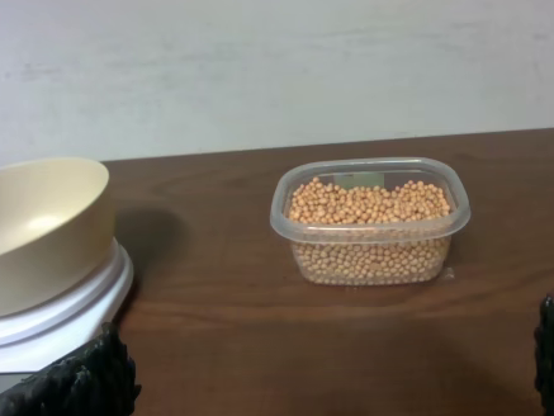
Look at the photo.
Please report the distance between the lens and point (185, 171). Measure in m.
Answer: around 0.594 m
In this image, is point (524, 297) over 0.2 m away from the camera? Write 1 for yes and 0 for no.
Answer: 1
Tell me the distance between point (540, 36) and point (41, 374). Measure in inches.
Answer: around 24.5 in
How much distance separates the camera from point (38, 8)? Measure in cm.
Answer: around 55.9 cm
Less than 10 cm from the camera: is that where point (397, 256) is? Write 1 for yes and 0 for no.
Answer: 0
